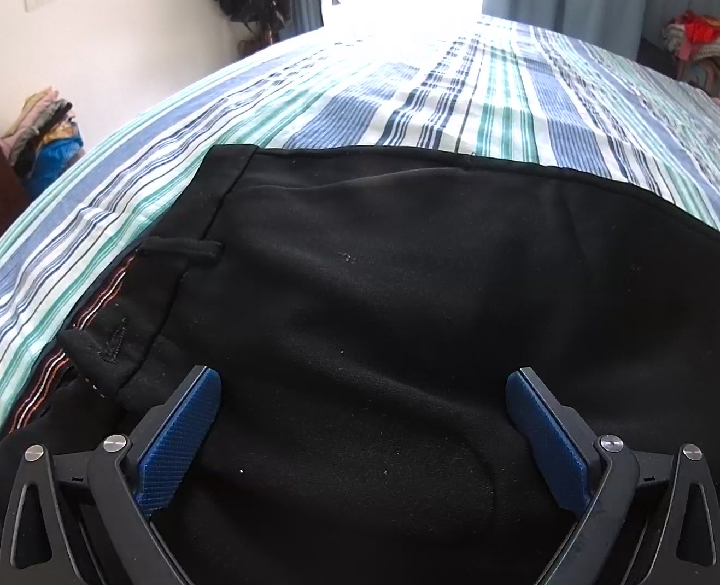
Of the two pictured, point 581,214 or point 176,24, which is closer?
point 581,214

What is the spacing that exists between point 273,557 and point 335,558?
2.0 cm

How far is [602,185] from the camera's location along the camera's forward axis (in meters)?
0.162

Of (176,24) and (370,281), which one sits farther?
(176,24)

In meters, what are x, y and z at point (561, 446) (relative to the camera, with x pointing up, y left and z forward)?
(-0.040, -0.051, 0.069)

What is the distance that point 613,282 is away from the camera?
123 mm

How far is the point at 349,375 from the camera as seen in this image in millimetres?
107

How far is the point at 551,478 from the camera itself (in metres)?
0.070

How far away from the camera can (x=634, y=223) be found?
0.142 m

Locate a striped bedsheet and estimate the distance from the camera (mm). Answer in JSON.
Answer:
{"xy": [421, 94], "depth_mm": 246}

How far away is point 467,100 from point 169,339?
271mm

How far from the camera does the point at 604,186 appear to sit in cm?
16.1

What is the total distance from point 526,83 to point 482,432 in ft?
1.208

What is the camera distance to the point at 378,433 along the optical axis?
0.098 metres

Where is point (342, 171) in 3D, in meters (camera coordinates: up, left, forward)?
(0.067, 0.010, 0.180)

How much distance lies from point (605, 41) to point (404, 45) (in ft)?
5.869

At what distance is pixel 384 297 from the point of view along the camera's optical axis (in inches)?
4.84

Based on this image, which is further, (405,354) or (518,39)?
(518,39)
